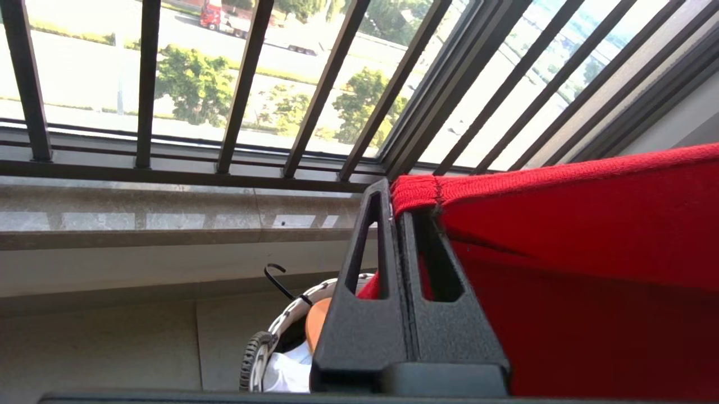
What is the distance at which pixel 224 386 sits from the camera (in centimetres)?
77.2

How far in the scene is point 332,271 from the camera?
936 mm

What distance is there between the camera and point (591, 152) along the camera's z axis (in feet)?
4.008
